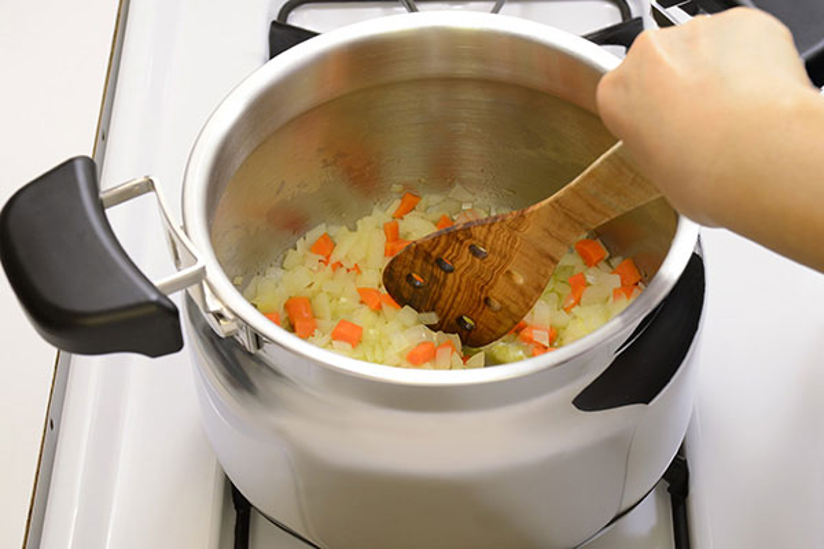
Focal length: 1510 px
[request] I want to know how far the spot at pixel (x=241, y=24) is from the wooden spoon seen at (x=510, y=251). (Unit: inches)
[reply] The estimated distance from the wooden spoon seen at (x=510, y=251) to the spot at pixel (x=241, y=24) is 11.4 in.
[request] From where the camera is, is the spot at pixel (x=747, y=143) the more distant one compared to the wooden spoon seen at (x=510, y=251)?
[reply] no
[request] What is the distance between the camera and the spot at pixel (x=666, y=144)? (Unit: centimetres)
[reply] Along the camera's viewing axis, the spot at pixel (x=666, y=144) is 58.8 cm out.
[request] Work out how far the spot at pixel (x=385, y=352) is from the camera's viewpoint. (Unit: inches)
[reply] From the lens, the spot at pixel (x=385, y=352) is about 30.2 in away.
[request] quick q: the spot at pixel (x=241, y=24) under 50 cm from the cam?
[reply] no
